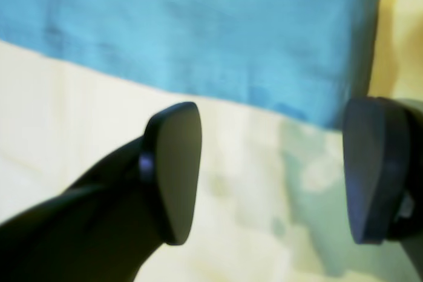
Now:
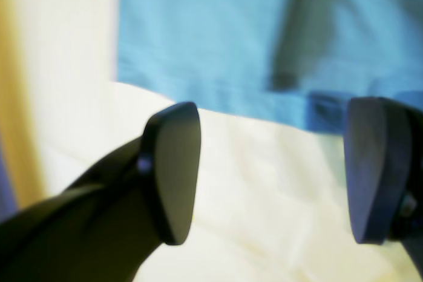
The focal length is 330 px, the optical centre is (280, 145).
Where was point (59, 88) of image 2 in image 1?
[5, 83]
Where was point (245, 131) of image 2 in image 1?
[226, 149]
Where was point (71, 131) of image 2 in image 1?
[14, 132]
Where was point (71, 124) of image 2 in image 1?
[15, 125]
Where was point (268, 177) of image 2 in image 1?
[248, 204]
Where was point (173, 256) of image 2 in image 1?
out of view
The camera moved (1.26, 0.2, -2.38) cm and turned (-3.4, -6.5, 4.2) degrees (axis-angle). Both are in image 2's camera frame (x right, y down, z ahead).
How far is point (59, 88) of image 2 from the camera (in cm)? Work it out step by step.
In image 1: (5, 83)
Lens distortion: small
With the camera's turn undone = (5, 83) rotated by (3.4, 6.5, -4.2) degrees = (57, 86)
Parallax in x = 57 - 59 = -2 px, too small to triangulate
Depth by eye: about 33.9 cm
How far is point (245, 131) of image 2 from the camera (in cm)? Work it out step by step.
In image 1: (226, 149)
Lens distortion: small
With the camera's turn undone = (226, 149) rotated by (3.4, 6.5, -4.2) degrees = (264, 132)
Parallax in x = 264 - 245 = 19 px
Pixels from centre = 264 - 280 = -16 px
Depth = (focal length * move right - pixels from centre * move ahead) / parallax = (330 * 1.26 - (-16) * (-2.38)) / 19 = (415.8 - 38.08) / 19 = 377.72 / 19 = 19.9 cm
